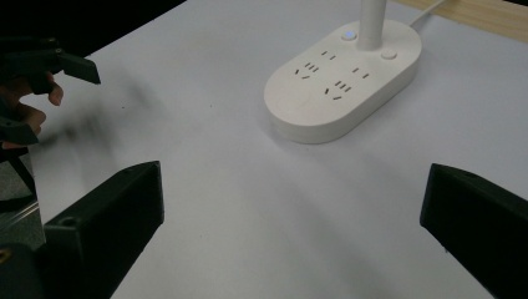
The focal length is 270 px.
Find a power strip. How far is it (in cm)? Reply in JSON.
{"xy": [330, 86], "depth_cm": 26.1}
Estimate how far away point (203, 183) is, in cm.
26.8
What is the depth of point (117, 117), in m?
0.356
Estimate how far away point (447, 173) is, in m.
0.080
